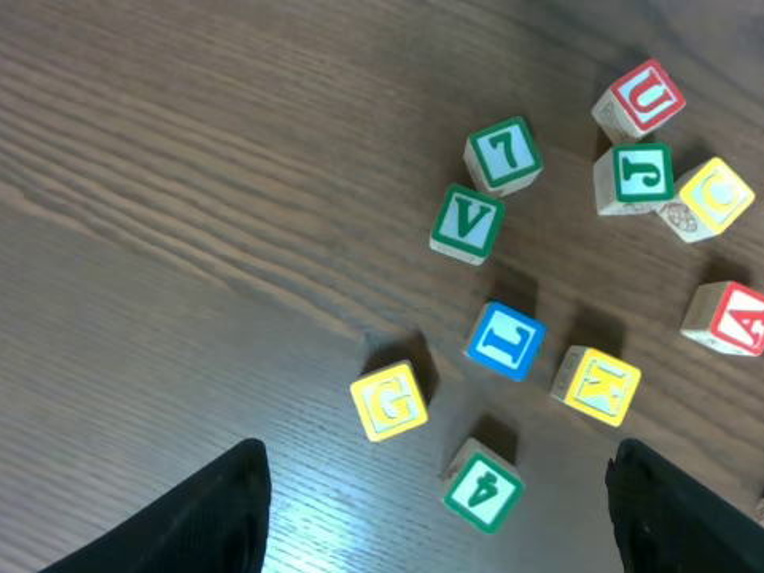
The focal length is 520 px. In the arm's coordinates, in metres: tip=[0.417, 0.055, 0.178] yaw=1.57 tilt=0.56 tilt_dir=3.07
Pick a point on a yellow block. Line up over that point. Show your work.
Yellow block: pixel (387, 392)
Where the gripper would land: (417, 390)
Offset right in the image ≈ -0.014 m
Offset up in the image ≈ -0.001 m
Image right, in the arm's axes = (cos(yaw), sin(yaw)) = (cos(1.57), sin(1.57)) = (0.001, 1.000)
Image up, in the arm's axes = (-sin(yaw), cos(yaw)) = (-1.000, 0.001)
Move = offset right × image right + offset up × image up = -0.014 × (0.001, 1.000) + (-0.001) × (-1.000, 0.001) = (0.001, -0.014) m
Goal = tip + move = (0.417, 0.055) + (0.001, -0.014) = (0.418, 0.041) m
Distance to move = √(0.001² + (-0.014)²) = 0.014 m
Lined up to begin with (within 0.02 m)? 0.014 < 0.02, so yes
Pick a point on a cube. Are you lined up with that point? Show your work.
Cube: pixel (596, 382)
Where the gripper would land: (417, 390)
Offset right in the image ≈ 0.087 m
Offset up in the image ≈ 0.005 m
Image right, in the arm's axes = (cos(yaw), sin(yaw)) = (cos(1.57), sin(1.57)) = (0.001, 1.000)
Image up, in the arm's axes = (-sin(yaw), cos(yaw)) = (-1.000, 0.001)
Move = offset right × image right + offset up × image up = 0.087 × (0.001, 1.000) + 0.005 × (-1.000, 0.001) = (-0.005, 0.087) m
Goal = tip + move = (0.417, 0.055) + (-0.005, 0.087) = (0.412, 0.142) m
Distance to move = √((-0.005)² + 0.087²) = 0.087 m
Lined up (within 0.02 m)? 0.087 ≥ 0.02, so no
